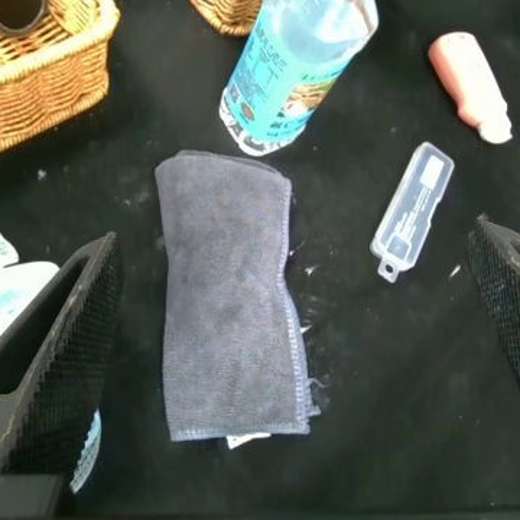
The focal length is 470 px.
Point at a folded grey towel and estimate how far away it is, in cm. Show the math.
Position in the image: (231, 296)
Opposite edges: (225, 157), (243, 435)
Span in pixels = √((243 - 225)² + (435 - 157)²) = 279 px
Real span ≈ 17.3 cm
Depth = focal length × real span / span in pixels = 470 × 17.3 / 279 = 29.1 cm
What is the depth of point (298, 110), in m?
0.321
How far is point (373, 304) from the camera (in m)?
0.349
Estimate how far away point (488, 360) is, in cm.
36.5
